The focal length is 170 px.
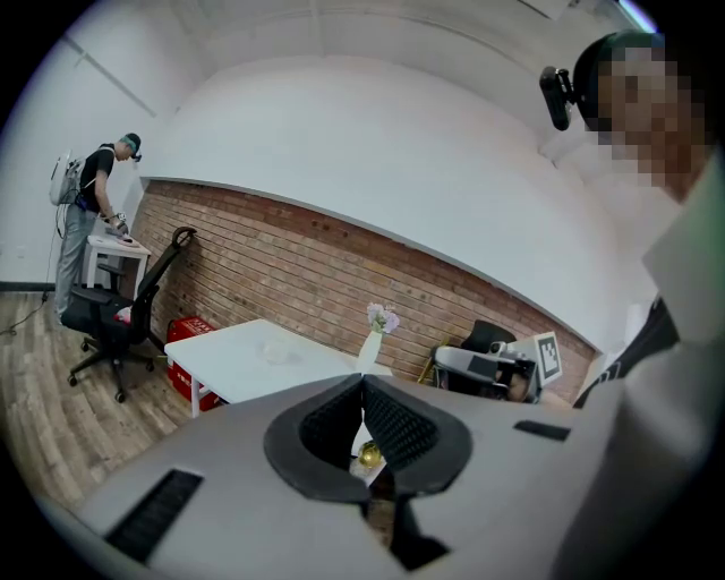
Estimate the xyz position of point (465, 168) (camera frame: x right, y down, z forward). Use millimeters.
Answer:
(599, -714, 788)

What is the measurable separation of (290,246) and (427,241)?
0.759m

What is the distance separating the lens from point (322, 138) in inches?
31.55

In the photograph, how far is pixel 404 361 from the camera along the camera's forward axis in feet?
3.091

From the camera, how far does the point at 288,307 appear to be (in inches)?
36.95

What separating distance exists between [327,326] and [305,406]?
0.901 m

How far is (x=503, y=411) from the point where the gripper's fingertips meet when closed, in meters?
0.079

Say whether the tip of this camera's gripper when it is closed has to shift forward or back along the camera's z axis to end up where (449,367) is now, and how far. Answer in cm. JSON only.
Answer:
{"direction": "forward", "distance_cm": 6.9}

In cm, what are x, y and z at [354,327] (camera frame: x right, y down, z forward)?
(-4.8, 21.2, 94.1)

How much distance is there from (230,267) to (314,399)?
3.988 feet

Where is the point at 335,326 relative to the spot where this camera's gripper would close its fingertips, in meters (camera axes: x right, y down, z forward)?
(-0.157, 0.153, 0.830)

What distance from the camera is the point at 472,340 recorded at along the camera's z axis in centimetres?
76.0

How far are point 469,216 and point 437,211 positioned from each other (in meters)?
0.189

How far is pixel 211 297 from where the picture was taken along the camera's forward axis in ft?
3.080

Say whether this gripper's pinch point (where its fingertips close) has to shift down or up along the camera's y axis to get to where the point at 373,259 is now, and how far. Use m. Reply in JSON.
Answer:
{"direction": "up", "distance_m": 0.222}

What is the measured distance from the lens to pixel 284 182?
80.3cm

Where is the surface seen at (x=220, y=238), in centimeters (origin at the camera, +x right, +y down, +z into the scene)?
(-97.0, -35.3, 94.6)

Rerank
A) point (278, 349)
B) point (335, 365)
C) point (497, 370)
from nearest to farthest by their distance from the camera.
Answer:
point (497, 370) < point (278, 349) < point (335, 365)

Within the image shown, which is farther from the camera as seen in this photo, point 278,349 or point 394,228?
point 394,228

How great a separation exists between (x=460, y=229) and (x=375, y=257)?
0.485 metres

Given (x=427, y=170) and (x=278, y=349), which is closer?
(x=278, y=349)

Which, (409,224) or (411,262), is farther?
(411,262)

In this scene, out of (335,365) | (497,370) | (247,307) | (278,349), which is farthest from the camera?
(247,307)

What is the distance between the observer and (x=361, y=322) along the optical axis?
94.2 cm

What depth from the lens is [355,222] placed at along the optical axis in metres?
0.853

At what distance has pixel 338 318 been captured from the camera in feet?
3.086

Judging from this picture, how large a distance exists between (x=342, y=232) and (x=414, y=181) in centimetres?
48.1
